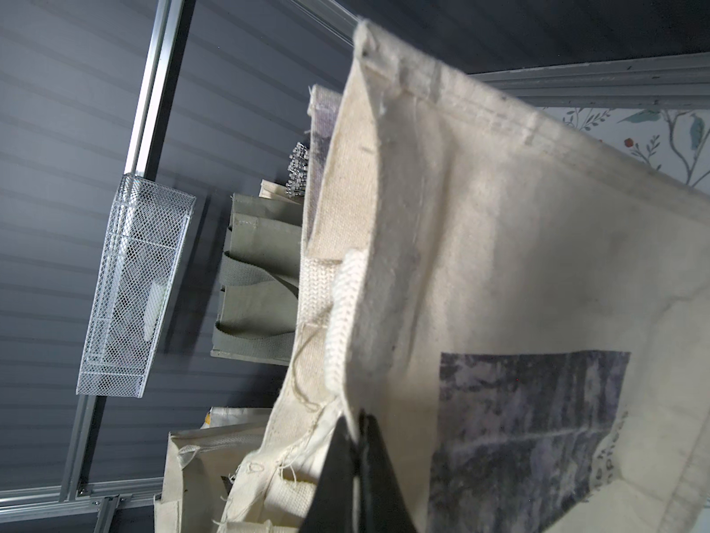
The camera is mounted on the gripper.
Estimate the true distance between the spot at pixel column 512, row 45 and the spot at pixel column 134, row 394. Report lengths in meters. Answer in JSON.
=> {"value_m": 0.877}
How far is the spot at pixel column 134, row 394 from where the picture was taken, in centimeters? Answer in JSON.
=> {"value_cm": 60.4}
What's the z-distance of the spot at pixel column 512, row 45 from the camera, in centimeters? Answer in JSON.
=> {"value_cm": 42.6}
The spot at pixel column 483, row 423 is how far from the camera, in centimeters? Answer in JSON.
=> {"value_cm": 13.2}
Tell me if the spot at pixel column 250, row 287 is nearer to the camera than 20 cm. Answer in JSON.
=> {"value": false}
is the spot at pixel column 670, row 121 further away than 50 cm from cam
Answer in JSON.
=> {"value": false}
